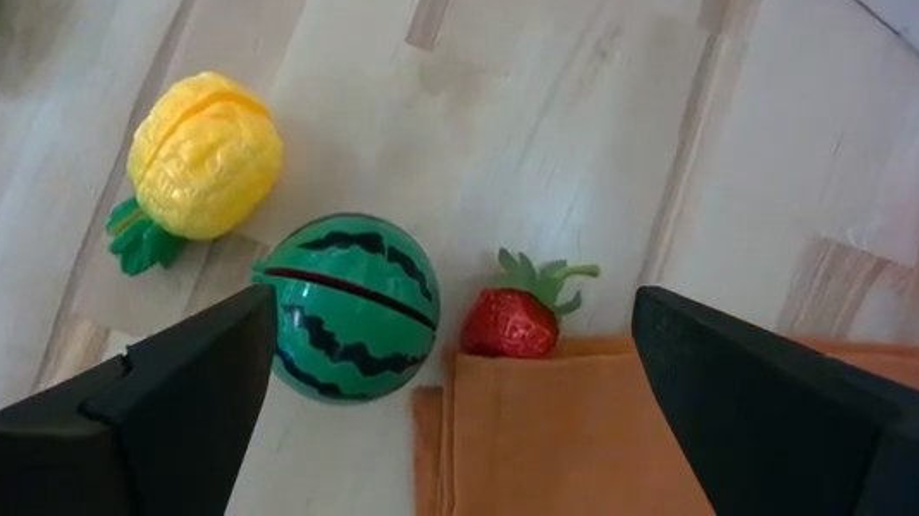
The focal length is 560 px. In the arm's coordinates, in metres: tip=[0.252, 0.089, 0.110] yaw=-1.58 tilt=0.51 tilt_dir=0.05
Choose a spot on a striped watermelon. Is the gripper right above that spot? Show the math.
Striped watermelon: at (351, 307)
Where the gripper would land: (443, 305)
Gap right in the picture ≈ -0.029 m
Gap up in the picture ≈ 0.001 m
Picture right, in the arm's axes = (cos(yaw), sin(yaw)) = (cos(-1.58), sin(-1.58)) = (-0.009, -1.000)
Picture up, in the arm's axes = (-sin(yaw), cos(yaw)) = (1.000, -0.009)
Move = gap right * picture right + gap up * picture up = -0.029 * (-0.009, -1.000) + 0.001 * (1.000, -0.009) = (0.001, 0.029) m
Target = tip + move = (0.252, 0.089) + (0.001, 0.029) = (0.253, 0.118) m
Distance to move = sqrt(0.001^2 + 0.029^2) = 0.029 m
Lined up (within 0.02 m)? 0.029 >= 0.02, so no
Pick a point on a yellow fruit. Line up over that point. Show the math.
Yellow fruit: at (205, 155)
Where the gripper would land: (443, 305)
Gap right in the picture ≈ -0.078 m
Gap up in the picture ≈ 0.049 m
Picture right, in the arm's axes = (cos(yaw), sin(yaw)) = (cos(-1.58), sin(-1.58)) = (-0.009, -1.000)
Picture up, in the arm's axes = (-sin(yaw), cos(yaw)) = (1.000, -0.009)
Move = gap right * picture right + gap up * picture up = -0.078 * (-0.009, -1.000) + 0.049 * (1.000, -0.009) = (0.050, 0.078) m
Target = tip + move = (0.252, 0.089) + (0.050, 0.078) = (0.302, 0.167) m
Distance to move = sqrt(0.050^2 + 0.078^2) = 0.093 m
Lined up already (within 0.02 m)? 0.093 >= 0.02, so no
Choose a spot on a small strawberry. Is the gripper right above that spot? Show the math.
Small strawberry: at (515, 319)
Where the gripper would land: (443, 305)
Gap right in the picture ≈ 0.023 m
Gap up in the picture ≈ -0.005 m
Picture right, in the arm's axes = (cos(yaw), sin(yaw)) = (cos(-1.58), sin(-1.58)) = (-0.009, -1.000)
Picture up, in the arm's axes = (-sin(yaw), cos(yaw)) = (1.000, -0.009)
Move = gap right * picture right + gap up * picture up = 0.023 * (-0.009, -1.000) + (-0.005) * (1.000, -0.009) = (-0.005, -0.023) m
Target = tip + move = (0.252, 0.089) + (-0.005, -0.023) = (0.247, 0.066) m
Distance to move = sqrt((-0.005)^2 + (-0.023)^2) = 0.024 m
Lined up (within 0.02 m)? 0.024 >= 0.02, so no
